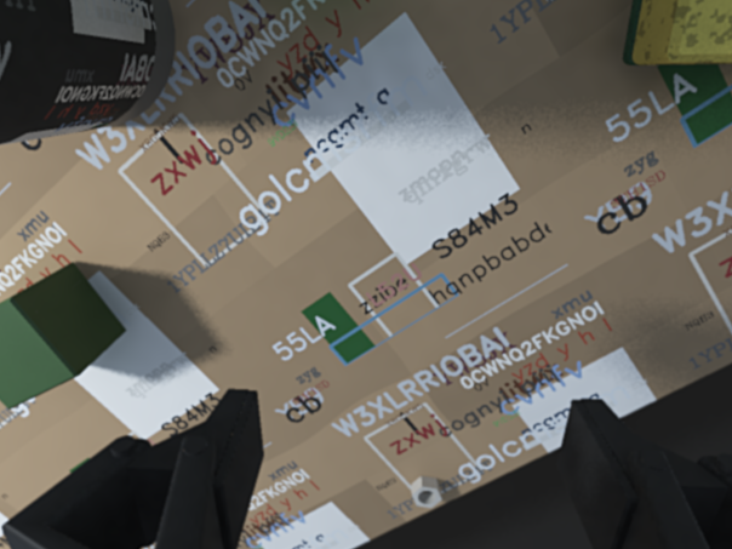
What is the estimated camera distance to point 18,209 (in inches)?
7.50

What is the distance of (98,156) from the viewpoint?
181 mm

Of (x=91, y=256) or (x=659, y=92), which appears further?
(x=91, y=256)

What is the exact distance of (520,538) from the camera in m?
0.545

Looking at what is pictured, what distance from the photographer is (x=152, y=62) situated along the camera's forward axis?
15.2 cm

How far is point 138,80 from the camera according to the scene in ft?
0.489

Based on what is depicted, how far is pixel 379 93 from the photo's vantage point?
16.8cm

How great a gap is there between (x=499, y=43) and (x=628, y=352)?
0.450ft

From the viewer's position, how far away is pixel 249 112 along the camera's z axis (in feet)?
0.565

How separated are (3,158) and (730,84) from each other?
269 mm

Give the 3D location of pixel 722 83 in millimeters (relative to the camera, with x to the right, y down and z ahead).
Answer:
(122, -65, 162)

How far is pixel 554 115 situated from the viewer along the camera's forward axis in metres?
0.168

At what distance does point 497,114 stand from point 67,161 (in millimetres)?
165

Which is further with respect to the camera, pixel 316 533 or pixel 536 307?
pixel 316 533

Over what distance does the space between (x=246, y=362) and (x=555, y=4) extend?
0.184m

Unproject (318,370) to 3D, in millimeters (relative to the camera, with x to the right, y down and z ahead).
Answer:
(-22, 43, 214)

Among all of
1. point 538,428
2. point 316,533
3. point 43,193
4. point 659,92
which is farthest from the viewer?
point 316,533
